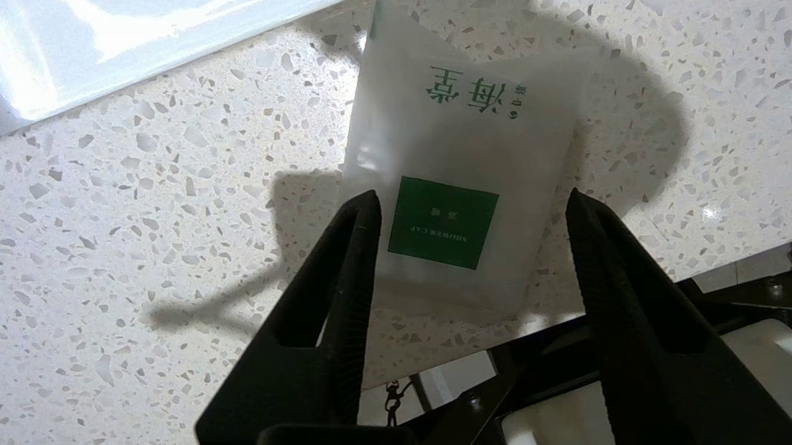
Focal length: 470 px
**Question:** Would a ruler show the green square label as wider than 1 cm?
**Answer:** yes

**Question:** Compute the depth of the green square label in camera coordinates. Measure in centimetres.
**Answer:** approx. 14.3 cm

